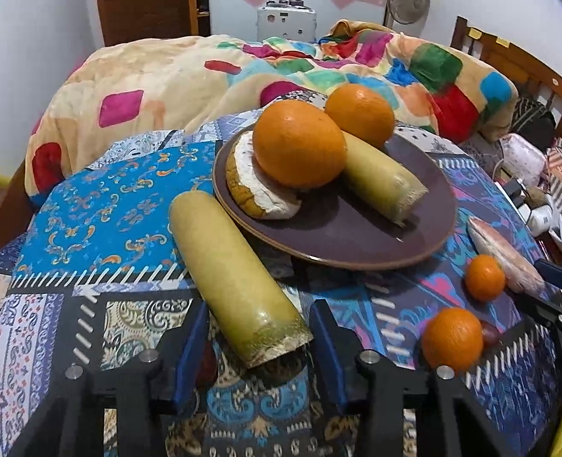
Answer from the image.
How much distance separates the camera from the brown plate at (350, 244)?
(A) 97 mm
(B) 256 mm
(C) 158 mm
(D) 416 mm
C
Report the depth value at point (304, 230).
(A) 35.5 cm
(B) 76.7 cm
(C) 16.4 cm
C
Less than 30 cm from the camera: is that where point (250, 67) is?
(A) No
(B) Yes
A
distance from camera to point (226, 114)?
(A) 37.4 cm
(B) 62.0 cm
A
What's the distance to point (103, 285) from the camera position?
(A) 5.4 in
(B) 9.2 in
A
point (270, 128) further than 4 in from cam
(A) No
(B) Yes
B
